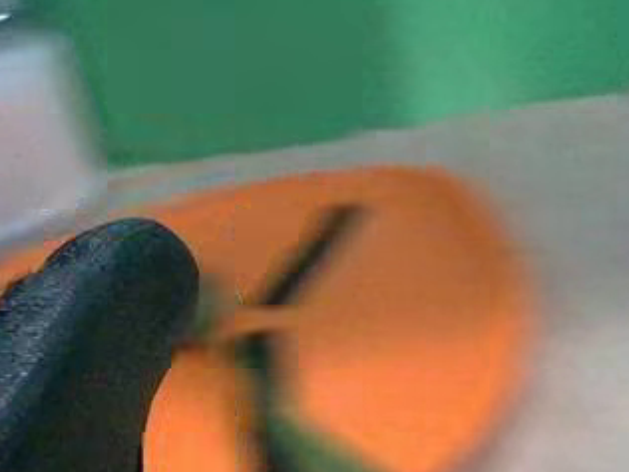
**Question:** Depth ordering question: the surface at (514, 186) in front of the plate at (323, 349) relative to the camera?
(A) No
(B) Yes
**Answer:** A

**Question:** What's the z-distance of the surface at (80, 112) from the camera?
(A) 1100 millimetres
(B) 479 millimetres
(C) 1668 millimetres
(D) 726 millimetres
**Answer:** B

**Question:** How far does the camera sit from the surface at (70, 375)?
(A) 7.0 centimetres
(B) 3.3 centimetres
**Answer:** A

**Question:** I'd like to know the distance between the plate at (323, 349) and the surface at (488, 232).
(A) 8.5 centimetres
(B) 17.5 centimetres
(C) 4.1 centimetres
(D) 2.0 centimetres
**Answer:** A

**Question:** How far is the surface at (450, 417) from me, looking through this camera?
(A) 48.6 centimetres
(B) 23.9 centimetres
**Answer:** B

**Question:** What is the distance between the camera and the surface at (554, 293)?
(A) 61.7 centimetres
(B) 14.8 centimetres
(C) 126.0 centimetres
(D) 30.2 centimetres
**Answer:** D

